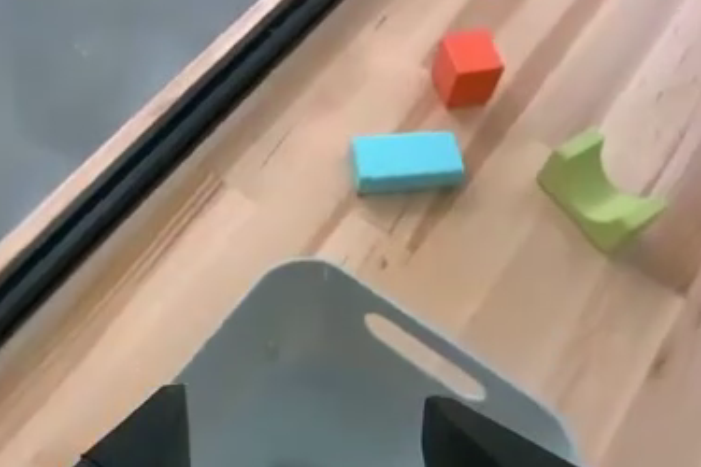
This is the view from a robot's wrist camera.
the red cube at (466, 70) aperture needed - 4.1 centimetres
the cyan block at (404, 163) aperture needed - 3.4 centimetres
